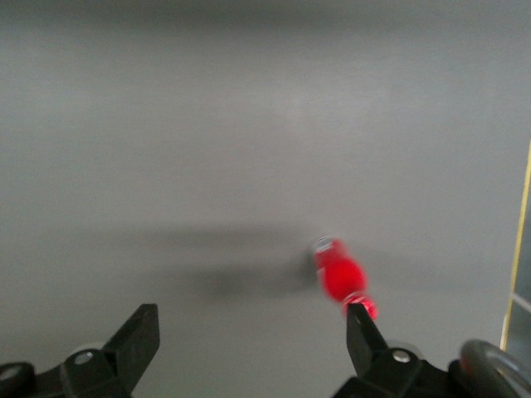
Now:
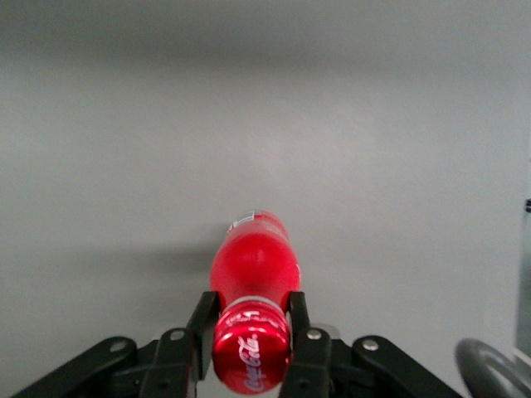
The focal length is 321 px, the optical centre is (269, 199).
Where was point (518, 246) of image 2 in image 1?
[522, 192]
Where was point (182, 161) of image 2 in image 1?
[214, 112]
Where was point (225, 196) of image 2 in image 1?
[252, 143]
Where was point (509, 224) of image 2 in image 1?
[515, 171]
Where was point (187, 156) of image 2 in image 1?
[219, 108]
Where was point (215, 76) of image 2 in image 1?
[243, 35]
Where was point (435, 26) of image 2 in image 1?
out of view
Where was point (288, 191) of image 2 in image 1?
[308, 140]
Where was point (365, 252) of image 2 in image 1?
[377, 195]
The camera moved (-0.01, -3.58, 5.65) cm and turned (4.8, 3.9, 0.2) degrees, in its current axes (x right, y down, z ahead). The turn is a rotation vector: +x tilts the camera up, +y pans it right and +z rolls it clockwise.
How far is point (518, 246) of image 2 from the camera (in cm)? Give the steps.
Same point in image 1: (522, 192)
Lens distortion: small
Corrected for the turn = (522, 192) rotated by (-4.8, -3.9, -0.2) degrees = (489, 218)
Disparity in x = 489 - 518 = -29 px
Pixels from centre = 489 - 269 = 220 px
Depth = (focal length · move right - pixels from centre · move ahead) / disparity = (321 · (-0.01) - 220 · 5.65) / (-29) = (-3.21 - 1243) / (-29) = -1246.21 / (-29) = 43.0 cm
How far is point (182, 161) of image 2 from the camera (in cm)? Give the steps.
Same point in image 1: (214, 112)
Lens distortion: small
Corrected for the turn = (214, 112) rotated by (-4.8, -3.9, -0.2) degrees = (192, 140)
Disparity in y = 140 - 161 = -21 px
Pixels from centre = 140 - 199 = -59 px
Depth = (focal length · move down - pixels from centre · move ahead) / disparity = (321 · (-3.58) - (-59) · 5.65) / (-21) = (-1149.18 - (-333.35)) / (-21) = -815.83 / (-21) = 38.8 cm
